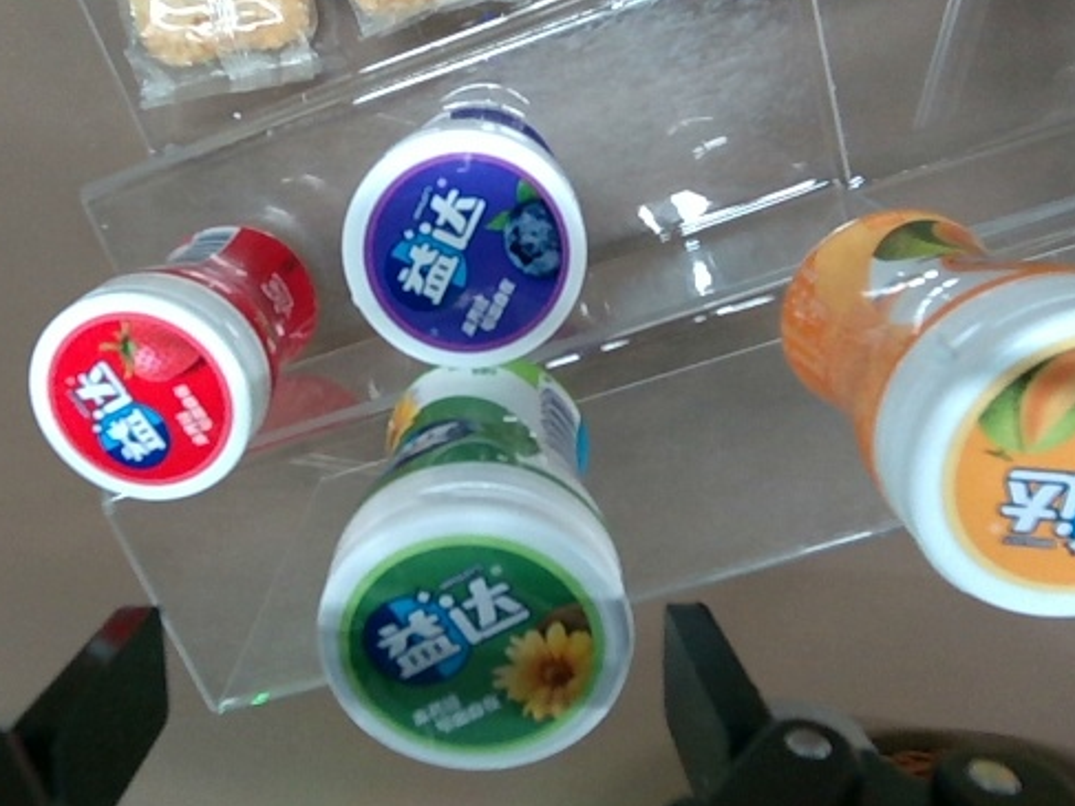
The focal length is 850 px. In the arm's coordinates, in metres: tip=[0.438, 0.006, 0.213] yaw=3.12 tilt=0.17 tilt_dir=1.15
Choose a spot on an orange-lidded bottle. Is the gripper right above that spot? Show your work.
Orange-lidded bottle: at (1040, 453)
Going straight down, the gripper lands at: (422, 613)
Offset right in the image ~ 0.098 m
Offset up in the image ~ 0.037 m
Image right, in the arm's axes = (cos(yaw), sin(yaw)) = (cos(3.12), sin(3.12)) = (-1.000, 0.022)
Image up, in the arm's axes = (-sin(yaw), cos(yaw)) = (-0.022, -1.000)
Move = offset right * image right + offset up * image up = 0.098 * (-1.000, 0.022) + 0.037 * (-0.022, -1.000) = (-0.099, -0.035) m
Goal = tip + move = (0.438, 0.006) + (-0.099, -0.035) = (0.339, -0.029) m
Distance to move = sqrt((-0.099)**2 + (-0.035)**2) = 0.105 m
Lined up (within 0.02 m)? 0.105 >= 0.02, so no
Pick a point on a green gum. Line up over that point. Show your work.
Green gum: at (471, 619)
Going straight down, the gripper lands at: (422, 613)
Offset right in the image ~ 0.010 m
Offset up in the image ~ 0.006 m
Image right, in the arm's axes = (cos(yaw), sin(yaw)) = (cos(3.12), sin(3.12)) = (-1.000, 0.022)
Image up, in the arm's axes = (-sin(yaw), cos(yaw)) = (-0.022, -1.000)
Move = offset right * image right + offset up * image up = 0.010 * (-1.000, 0.022) + 0.006 * (-0.022, -1.000) = (-0.010, -0.006) m
Goal = tip + move = (0.438, 0.006) + (-0.010, -0.006) = (0.428, 0.000) m
Distance to move = sqrt((-0.010)**2 + (-0.006)**2) = 0.012 m
Already lined up (within 0.02 m)? 0.012 < 0.02, so yes
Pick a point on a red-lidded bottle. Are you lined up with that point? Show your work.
Red-lidded bottle: at (142, 391)
Going straight down, the gripper lands at: (422, 613)
Offset right in the image ~ -0.074 m
Offset up in the image ~ 0.022 m
Image right, in the arm's axes = (cos(yaw), sin(yaw)) = (cos(3.12), sin(3.12)) = (-1.000, 0.022)
Image up, in the arm's axes = (-sin(yaw), cos(yaw)) = (-0.022, -1.000)
Move = offset right * image right + offset up * image up = -0.074 * (-1.000, 0.022) + 0.022 * (-0.022, -1.000) = (0.074, -0.024) m
Goal = tip + move = (0.438, 0.006) + (0.074, -0.024) = (0.512, -0.018) m
Distance to move = sqrt(0.074**2 + (-0.024)**2) = 0.078 m
Lined up (within 0.02 m)? 0.078 >= 0.02, so no
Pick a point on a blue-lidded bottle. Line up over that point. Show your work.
Blue-lidded bottle: at (466, 259)
Going straight down, the gripper lands at: (422, 613)
Offset right in the image ~ 0.005 m
Offset up in the image ~ 0.055 m
Image right, in the arm's axes = (cos(yaw), sin(yaw)) = (cos(3.12), sin(3.12)) = (-1.000, 0.022)
Image up, in the arm's axes = (-sin(yaw), cos(yaw)) = (-0.022, -1.000)
Move = offset right * image right + offset up * image up = 0.005 * (-1.000, 0.022) + 0.055 * (-0.022, -1.000) = (-0.006, -0.055) m
Goal = tip + move = (0.438, 0.006) + (-0.006, -0.055) = (0.432, -0.049) m
Distance to move = sqrt((-0.006)**2 + (-0.055)**2) = 0.055 m
Already lined up (within 0.02 m)? 0.055 >= 0.02, so no
